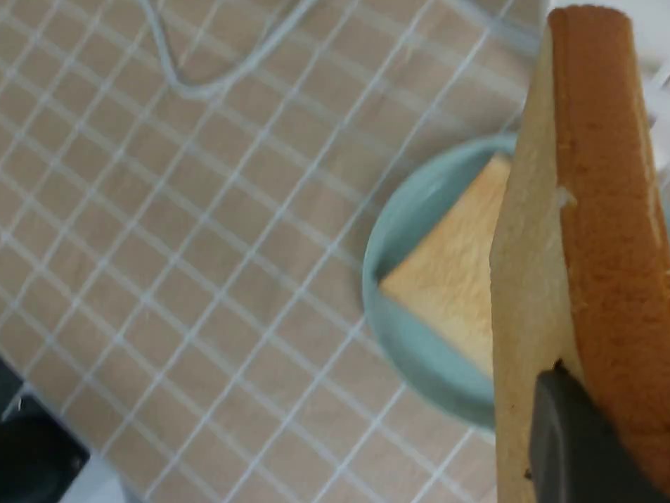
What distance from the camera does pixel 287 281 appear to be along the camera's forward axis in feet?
1.42

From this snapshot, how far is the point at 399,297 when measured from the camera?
0.38 m

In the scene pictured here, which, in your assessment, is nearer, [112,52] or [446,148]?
[446,148]

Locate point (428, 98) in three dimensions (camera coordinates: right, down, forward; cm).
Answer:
(6.0, -9.8, 40.9)

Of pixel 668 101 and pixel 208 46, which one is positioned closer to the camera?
pixel 668 101

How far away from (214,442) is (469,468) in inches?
6.97

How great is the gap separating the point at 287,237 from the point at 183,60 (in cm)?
16.5

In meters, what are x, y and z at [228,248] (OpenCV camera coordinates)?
(-0.076, -0.002, 0.455)

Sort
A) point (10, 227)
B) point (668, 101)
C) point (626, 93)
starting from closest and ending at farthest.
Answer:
point (626, 93), point (668, 101), point (10, 227)

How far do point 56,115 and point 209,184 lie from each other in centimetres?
16.2

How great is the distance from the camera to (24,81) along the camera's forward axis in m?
0.55

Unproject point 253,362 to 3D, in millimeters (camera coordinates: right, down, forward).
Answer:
(-56, 76, 438)

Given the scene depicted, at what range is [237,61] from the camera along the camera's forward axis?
1.539ft

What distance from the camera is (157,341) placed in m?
0.47

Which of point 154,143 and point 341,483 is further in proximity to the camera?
point 154,143

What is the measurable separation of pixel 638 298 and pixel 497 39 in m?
0.34

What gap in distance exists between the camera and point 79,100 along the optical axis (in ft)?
1.72

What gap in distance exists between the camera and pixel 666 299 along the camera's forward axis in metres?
0.09

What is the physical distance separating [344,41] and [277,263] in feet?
0.52

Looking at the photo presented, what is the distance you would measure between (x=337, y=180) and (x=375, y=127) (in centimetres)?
4.3

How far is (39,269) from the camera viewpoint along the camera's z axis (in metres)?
0.52

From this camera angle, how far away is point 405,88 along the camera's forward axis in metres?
0.42

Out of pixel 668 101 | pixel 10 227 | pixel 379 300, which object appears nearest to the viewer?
pixel 668 101
